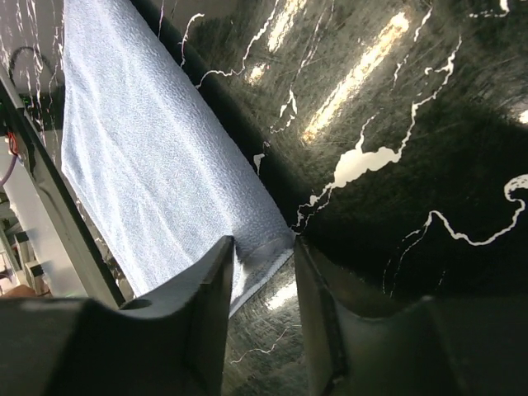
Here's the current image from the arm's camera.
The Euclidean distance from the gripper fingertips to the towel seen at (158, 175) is 103 mm.
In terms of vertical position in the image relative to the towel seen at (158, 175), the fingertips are further down.
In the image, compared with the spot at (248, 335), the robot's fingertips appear higher.
